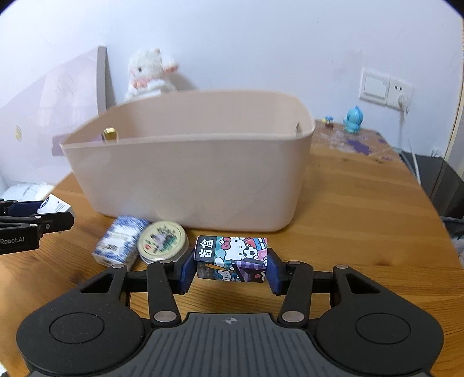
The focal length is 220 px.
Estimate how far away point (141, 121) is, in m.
0.352
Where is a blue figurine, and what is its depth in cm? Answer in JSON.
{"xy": [355, 115], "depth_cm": 44.5}
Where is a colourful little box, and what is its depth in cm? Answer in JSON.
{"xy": [221, 258], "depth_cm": 12.4}
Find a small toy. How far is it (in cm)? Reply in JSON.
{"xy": [148, 80], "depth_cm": 46.6}
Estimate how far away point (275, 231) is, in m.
0.232
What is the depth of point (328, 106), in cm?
50.9
